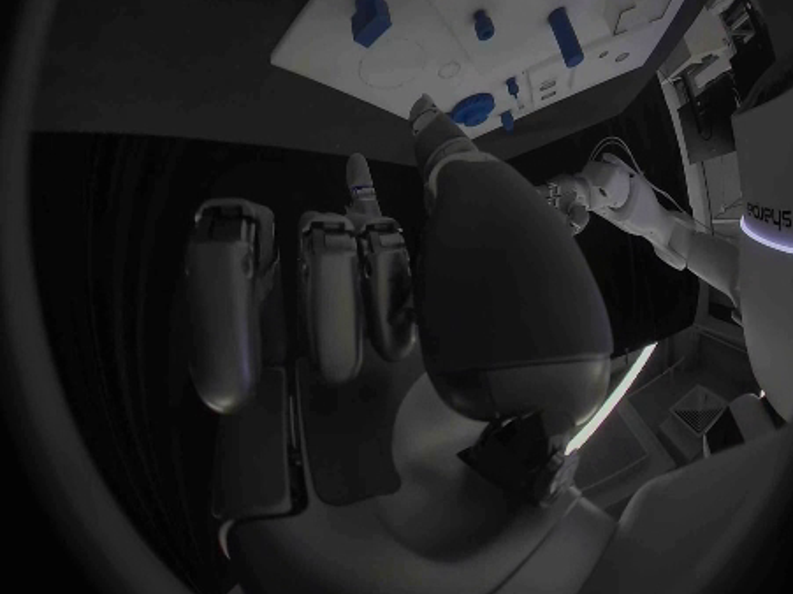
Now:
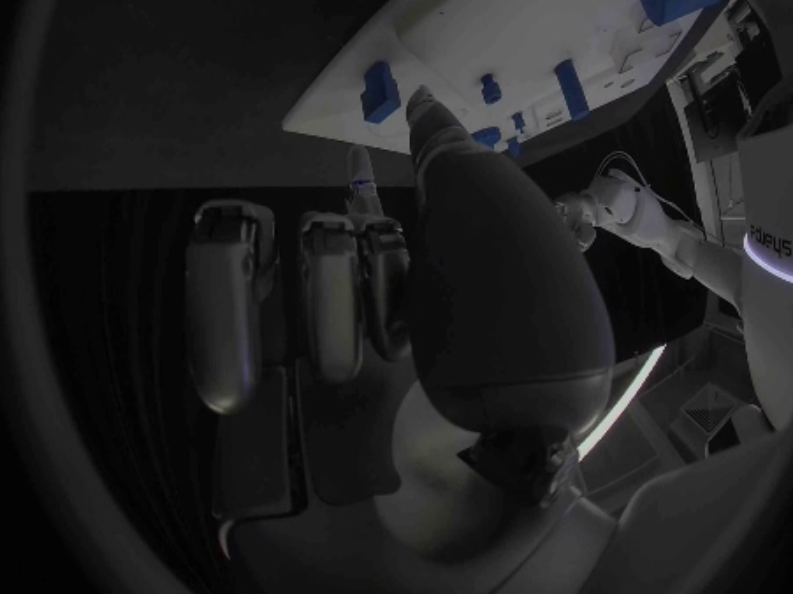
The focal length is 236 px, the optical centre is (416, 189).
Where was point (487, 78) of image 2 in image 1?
[480, 13]
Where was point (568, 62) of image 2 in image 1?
[562, 10]
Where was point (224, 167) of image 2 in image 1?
[209, 111]
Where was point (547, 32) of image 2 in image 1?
out of view
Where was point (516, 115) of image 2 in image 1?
[509, 80]
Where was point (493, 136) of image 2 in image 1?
[486, 103]
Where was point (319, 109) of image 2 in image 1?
[308, 40]
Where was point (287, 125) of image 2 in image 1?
[276, 58]
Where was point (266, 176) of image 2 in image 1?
[252, 127]
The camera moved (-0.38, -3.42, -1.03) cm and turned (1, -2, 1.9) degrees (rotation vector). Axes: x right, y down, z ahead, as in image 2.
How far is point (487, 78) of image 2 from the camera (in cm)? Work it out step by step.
Same point in image 1: (480, 13)
Lens distortion: too large to triangulate
Depth by eye ≈ 15.4 cm
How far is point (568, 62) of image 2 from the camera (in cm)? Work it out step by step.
Same point in image 1: (562, 10)
Lens distortion: too large to triangulate
Depth by eye ≈ 15.5 cm
